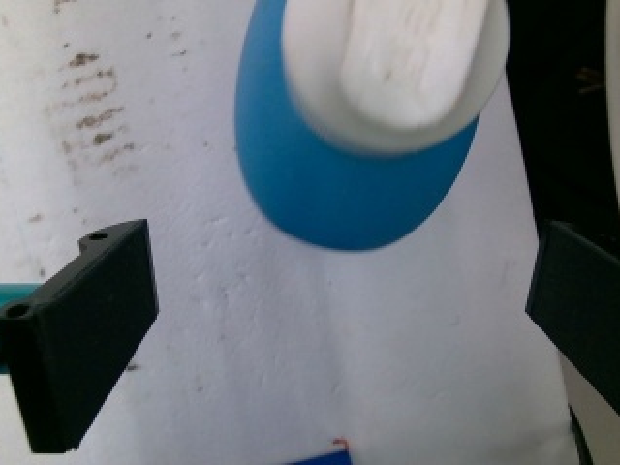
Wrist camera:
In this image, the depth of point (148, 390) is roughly 25.1 cm.
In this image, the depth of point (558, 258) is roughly 9.6 cm.
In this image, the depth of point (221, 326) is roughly 25.1 cm.
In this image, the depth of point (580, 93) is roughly 31.2 cm.
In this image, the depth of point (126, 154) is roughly 24.2 cm.
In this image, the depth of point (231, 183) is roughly 24.6 cm.
